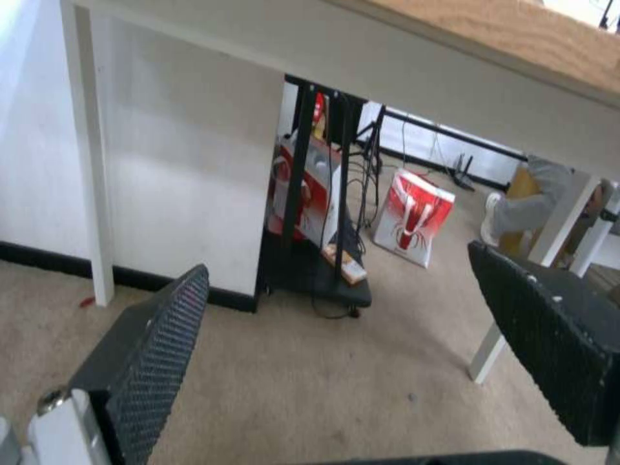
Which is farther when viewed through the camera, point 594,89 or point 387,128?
point 387,128

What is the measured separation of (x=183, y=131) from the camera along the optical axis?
0.785 metres

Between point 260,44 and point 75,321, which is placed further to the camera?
point 75,321

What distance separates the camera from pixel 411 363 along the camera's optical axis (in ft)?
3.384

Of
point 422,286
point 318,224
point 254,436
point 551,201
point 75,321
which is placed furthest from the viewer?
point 551,201

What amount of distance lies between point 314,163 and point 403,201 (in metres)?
0.583

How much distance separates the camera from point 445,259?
1659mm

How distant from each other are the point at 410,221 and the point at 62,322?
4.267 feet

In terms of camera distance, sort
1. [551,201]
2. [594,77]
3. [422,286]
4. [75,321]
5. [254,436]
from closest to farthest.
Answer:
[594,77] → [254,436] → [75,321] → [422,286] → [551,201]

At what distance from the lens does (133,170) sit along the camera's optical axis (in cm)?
81.3

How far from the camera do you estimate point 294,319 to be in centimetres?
102.8

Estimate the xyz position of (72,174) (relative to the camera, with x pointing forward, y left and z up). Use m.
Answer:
(0.807, 0.631, 0.128)

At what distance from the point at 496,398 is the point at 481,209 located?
1.712 metres

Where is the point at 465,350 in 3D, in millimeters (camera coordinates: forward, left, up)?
(1159, -572, -312)

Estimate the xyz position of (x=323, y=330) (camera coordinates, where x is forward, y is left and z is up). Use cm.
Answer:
(103.2, -3.7, -22.7)

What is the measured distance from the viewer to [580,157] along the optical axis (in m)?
0.266

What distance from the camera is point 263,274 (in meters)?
1.035

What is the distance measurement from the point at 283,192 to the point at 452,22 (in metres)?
0.971

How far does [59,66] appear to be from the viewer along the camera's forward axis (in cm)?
71.5

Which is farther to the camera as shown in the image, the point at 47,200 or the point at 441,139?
the point at 441,139

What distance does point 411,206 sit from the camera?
1437mm

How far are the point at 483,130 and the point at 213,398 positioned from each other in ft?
2.381

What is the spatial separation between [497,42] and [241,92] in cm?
68.8
